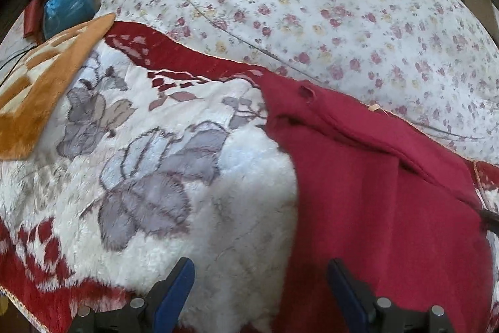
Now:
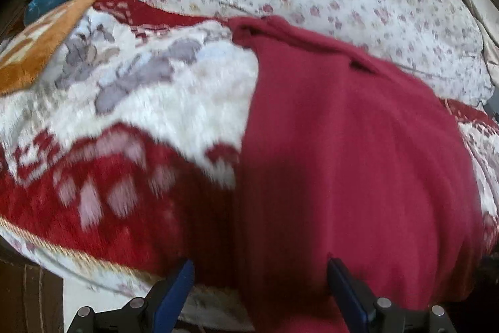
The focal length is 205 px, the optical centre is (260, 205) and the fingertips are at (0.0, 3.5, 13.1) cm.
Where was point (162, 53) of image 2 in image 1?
[177, 142]
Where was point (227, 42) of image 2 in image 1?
[258, 131]
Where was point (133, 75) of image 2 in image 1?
[140, 182]
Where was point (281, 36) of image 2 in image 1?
[326, 129]
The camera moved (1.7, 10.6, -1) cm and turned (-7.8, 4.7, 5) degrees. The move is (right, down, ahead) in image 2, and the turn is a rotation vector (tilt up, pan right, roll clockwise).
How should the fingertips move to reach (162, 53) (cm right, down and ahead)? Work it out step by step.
Same point in image 1: (177, 142)
Lens distortion: too large to triangulate
Estimated depth ≈ 17.0 cm
Right of the camera ≈ -11.6 cm
Down from the camera ≈ -17.9 cm
Offset = (right, down, depth) − fingertips = (-11.6, -17.9, 17.0) − (0.0, 3.5, 13.1) = (-11.6, -21.4, 3.9) cm
Would the fingertips close on that exact spot? no
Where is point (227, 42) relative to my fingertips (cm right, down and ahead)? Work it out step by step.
Same point in image 1: (258, 131)
Lens distortion: too large to triangulate
Estimated depth ≈ 20.5 cm
Right of the camera ≈ -4.4 cm
Down from the camera ≈ -21.6 cm
Offset = (right, down, depth) − fingertips = (-4.4, -21.6, 20.5) − (0.0, 3.5, 13.1) = (-4.4, -25.1, 7.4) cm
Would the fingertips close on that exact spot? no
